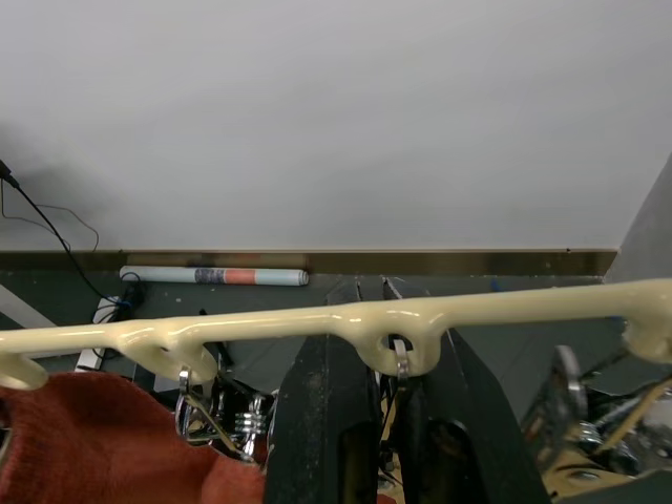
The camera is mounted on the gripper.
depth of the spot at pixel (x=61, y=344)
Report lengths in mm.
67 millimetres.
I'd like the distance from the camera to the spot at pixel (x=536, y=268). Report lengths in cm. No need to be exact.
98 centimetres.
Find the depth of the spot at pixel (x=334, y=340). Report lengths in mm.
71 millimetres.
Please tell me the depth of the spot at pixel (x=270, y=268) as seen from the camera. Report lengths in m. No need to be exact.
1.10 metres.
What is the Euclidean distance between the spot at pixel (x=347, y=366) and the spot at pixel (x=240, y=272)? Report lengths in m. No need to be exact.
1.07 metres.
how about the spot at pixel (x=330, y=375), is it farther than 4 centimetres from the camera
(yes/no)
Yes.
